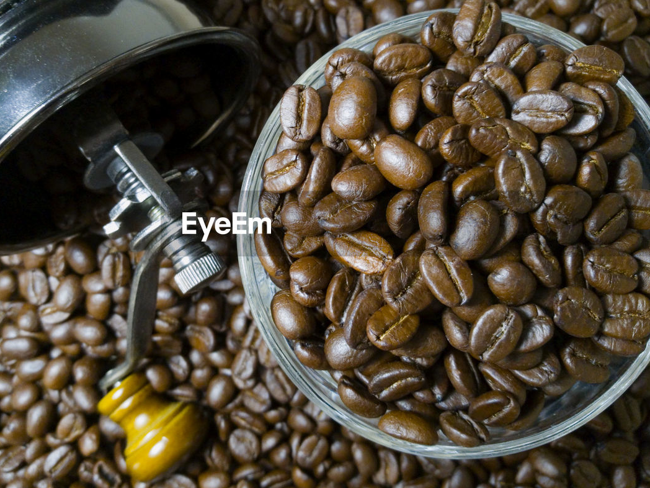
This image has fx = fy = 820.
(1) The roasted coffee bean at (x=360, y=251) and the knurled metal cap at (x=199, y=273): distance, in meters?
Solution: Roughly 0.035 m
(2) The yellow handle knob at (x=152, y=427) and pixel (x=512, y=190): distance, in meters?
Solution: Roughly 0.094 m
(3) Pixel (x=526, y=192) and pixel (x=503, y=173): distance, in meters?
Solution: Roughly 0.005 m
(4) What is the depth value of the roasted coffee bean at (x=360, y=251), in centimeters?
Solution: Roughly 13.8 cm
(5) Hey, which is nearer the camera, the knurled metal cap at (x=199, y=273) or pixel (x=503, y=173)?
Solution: Pixel (x=503, y=173)
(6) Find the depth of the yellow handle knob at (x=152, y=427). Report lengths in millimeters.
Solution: Roughly 177 mm
